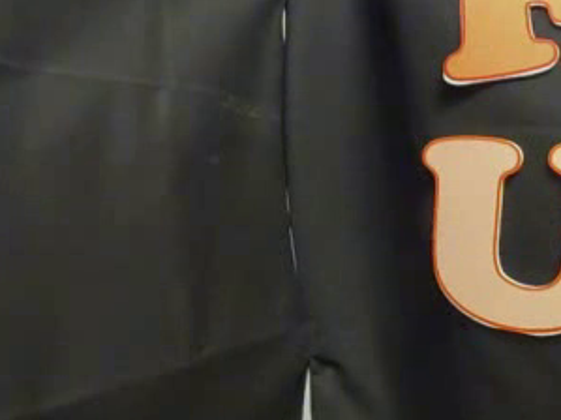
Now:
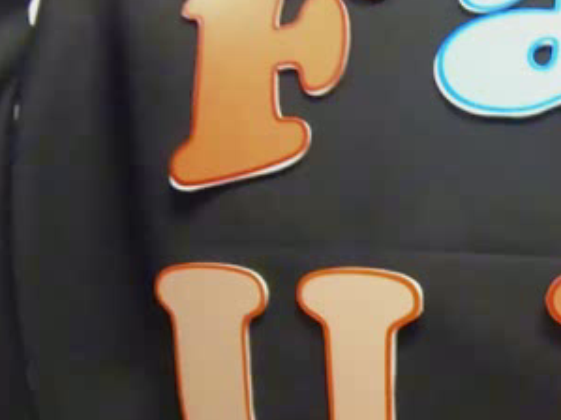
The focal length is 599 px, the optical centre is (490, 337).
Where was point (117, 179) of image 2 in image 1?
[378, 77]
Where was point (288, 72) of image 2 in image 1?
[537, 8]
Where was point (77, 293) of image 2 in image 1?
[342, 162]
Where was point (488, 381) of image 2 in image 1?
out of view
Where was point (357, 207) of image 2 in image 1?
out of view
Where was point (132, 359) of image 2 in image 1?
[372, 220]
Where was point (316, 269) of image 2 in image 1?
out of view
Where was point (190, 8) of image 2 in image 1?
out of view
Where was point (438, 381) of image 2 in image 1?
out of view
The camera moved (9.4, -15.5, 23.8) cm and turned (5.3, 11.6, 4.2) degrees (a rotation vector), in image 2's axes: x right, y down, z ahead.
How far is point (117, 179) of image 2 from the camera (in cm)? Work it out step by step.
Match in image 1: (378, 77)
Lens distortion: too large to triangulate
Depth by eye: about 66.2 cm
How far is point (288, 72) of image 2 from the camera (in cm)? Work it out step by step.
Match in image 1: (537, 8)
Lens distortion: too large to triangulate
Depth by eye: about 58.9 cm
